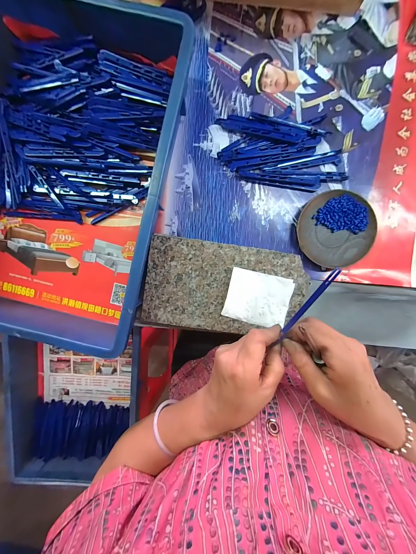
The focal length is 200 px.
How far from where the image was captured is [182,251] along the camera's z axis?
0.306 metres

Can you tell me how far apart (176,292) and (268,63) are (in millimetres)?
378

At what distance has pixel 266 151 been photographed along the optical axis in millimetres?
308

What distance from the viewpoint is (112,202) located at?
311mm

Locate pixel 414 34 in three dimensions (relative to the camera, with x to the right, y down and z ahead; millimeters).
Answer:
(303, -356, 298)

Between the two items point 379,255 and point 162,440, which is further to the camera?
point 379,255

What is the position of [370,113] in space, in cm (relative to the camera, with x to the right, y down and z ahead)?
(25.1, -25.3, 31.2)

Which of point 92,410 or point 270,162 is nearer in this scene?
point 270,162

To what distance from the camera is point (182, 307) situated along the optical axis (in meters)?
0.310

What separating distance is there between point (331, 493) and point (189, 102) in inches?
19.82

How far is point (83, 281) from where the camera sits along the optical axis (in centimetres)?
33.0

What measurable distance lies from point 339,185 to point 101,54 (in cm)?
39.6

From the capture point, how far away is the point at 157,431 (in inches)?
10.26

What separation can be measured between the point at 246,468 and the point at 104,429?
0.483 m

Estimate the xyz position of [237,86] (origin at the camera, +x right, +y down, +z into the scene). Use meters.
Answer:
(0.046, -0.295, 0.312)

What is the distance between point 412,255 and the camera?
32.4cm

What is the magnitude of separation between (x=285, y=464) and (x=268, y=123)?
0.428m

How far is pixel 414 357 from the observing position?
2.886 feet

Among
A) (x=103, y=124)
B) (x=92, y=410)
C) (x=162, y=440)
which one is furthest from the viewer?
(x=92, y=410)

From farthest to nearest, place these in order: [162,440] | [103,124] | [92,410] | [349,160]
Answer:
[92,410] → [349,160] → [103,124] → [162,440]

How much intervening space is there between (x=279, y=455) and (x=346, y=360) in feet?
0.381

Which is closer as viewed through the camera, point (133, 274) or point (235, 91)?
point (133, 274)

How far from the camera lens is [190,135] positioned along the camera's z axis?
320mm
